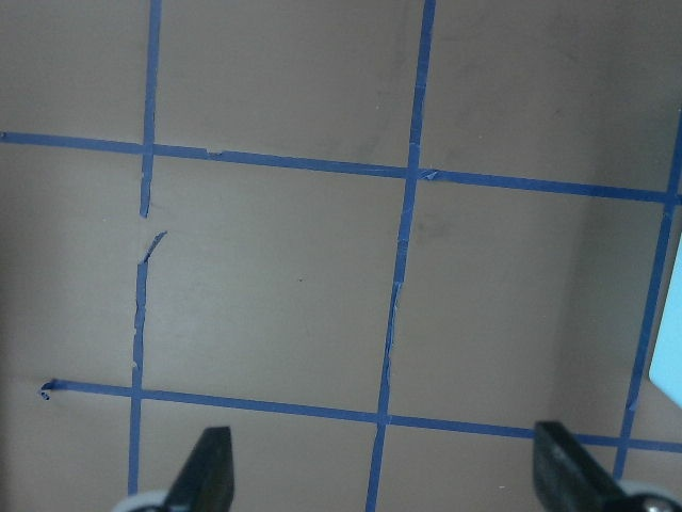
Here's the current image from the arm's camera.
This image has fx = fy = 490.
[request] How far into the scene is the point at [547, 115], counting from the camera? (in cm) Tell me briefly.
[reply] 45.0 centimeters, roughly.
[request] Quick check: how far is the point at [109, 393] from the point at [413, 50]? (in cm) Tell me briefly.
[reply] Around 44.4 centimeters, point to point.
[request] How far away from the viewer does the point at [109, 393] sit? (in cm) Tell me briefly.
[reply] It's roughly 49.4 centimeters from the lens.
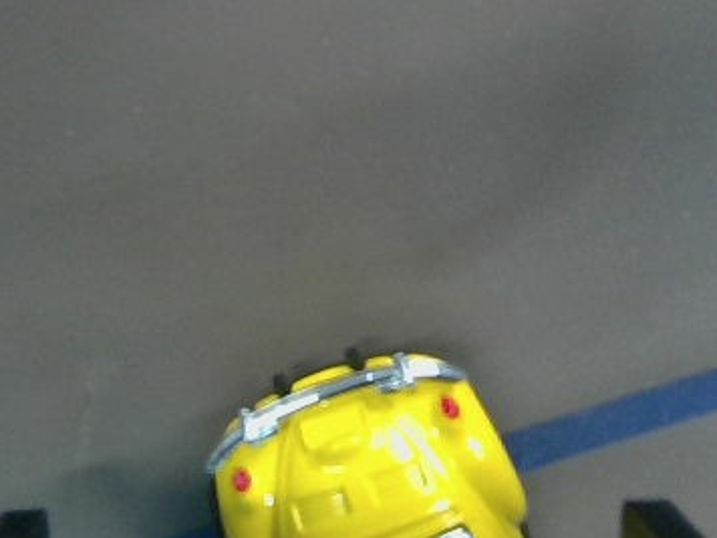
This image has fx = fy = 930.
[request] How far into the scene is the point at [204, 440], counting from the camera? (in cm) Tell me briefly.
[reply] 15.8 centimeters, roughly.
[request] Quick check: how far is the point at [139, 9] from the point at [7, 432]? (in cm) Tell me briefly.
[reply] Around 7.4 centimeters, point to point.
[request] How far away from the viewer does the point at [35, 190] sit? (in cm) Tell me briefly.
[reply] It's roughly 12.8 centimeters from the lens.
